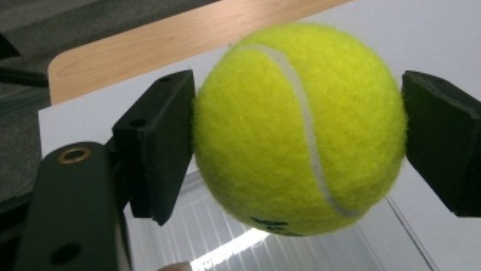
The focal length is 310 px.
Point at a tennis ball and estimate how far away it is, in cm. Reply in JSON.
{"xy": [299, 118], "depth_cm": 6.4}
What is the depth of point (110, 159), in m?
0.072
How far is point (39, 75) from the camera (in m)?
1.146
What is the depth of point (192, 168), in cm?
26.3
